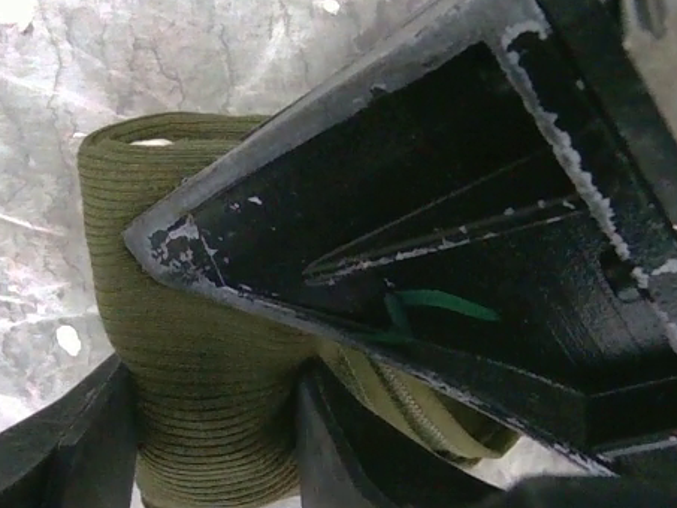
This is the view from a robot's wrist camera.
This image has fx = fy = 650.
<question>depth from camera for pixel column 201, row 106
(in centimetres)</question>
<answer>approximately 13.7 cm</answer>
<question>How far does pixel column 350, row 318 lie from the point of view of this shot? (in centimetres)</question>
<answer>approximately 11.1 cm</answer>
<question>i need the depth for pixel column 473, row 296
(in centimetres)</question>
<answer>approximately 10.0 cm</answer>
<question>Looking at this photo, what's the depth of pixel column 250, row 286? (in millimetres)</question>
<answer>approximately 113 mm</answer>
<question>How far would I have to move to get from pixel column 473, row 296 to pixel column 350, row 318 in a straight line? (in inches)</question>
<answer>approximately 0.8 in</answer>
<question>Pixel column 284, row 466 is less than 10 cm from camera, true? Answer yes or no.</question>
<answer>no</answer>
